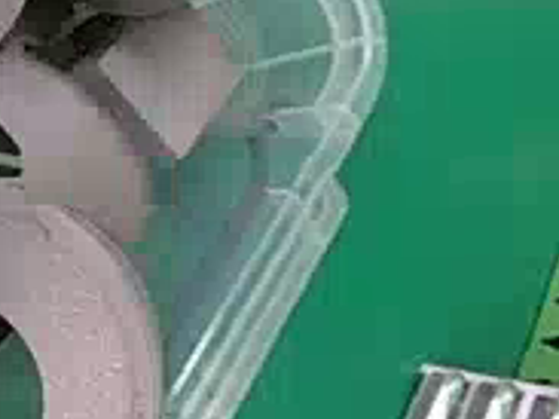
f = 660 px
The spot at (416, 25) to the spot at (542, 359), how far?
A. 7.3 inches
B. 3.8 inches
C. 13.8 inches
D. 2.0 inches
C. 13.8 inches

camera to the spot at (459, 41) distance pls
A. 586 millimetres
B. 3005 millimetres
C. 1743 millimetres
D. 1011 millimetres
A. 586 millimetres

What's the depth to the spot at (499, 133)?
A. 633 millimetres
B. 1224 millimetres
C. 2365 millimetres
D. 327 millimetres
A. 633 millimetres

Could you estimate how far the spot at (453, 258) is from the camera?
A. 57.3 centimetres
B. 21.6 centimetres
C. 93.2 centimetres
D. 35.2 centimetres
A. 57.3 centimetres

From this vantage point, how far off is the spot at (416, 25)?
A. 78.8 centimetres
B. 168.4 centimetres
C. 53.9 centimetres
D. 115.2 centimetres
C. 53.9 centimetres

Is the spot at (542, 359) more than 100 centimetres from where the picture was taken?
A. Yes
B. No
B. No

